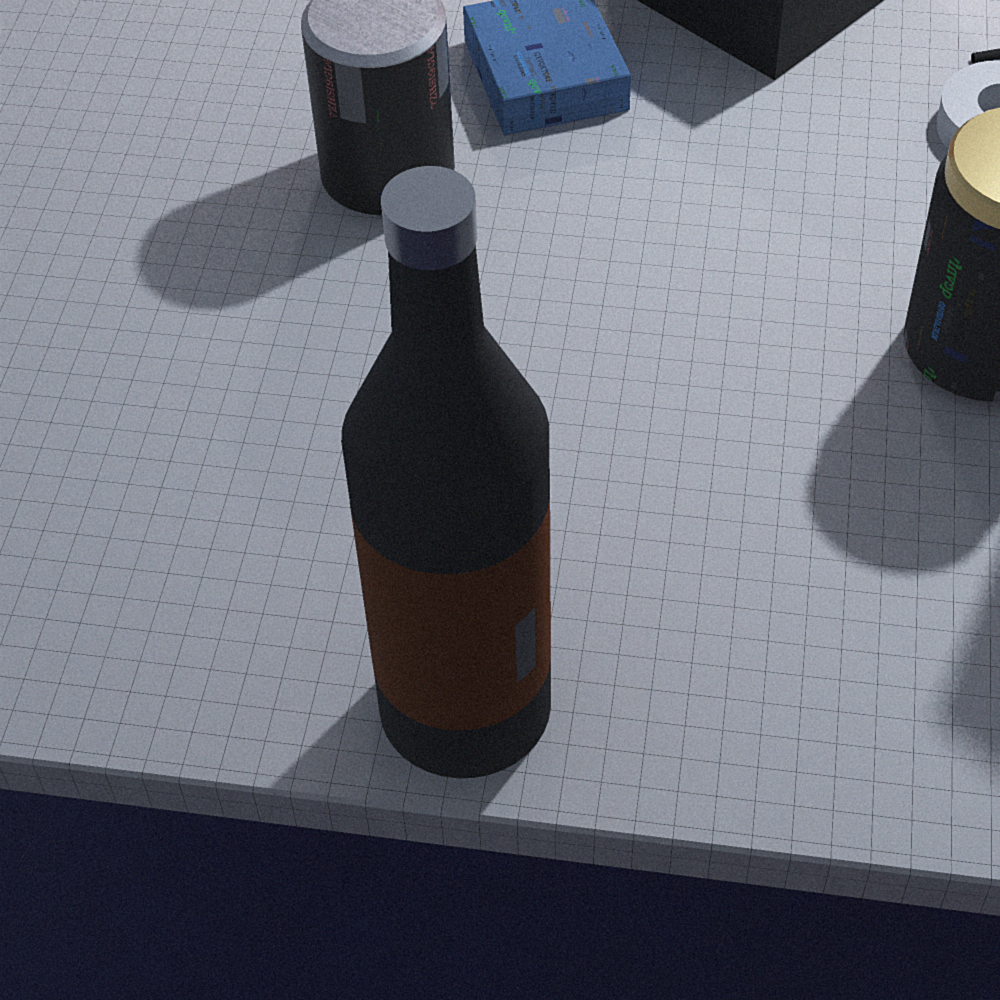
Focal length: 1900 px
Of the bottle near (x=450, y=502) and the spot at (x=679, y=714), the camera is farther from the spot at (x=679, y=714).
Between the box near (x=545, y=62) and the spot at (x=801, y=6), the distance is 14.7 centimeters.
The depth of the box near (x=545, y=62) is 106.4 centimeters.
From the lens, the can near (x=377, y=93) is about 95.6 centimeters away.
When the spot at (x=849, y=560) and the spot at (x=86, y=833) are compared by camera distance, the farther is the spot at (x=86, y=833).
The spot at (x=556, y=106) has a depth from the camera of 105.9 centimeters.
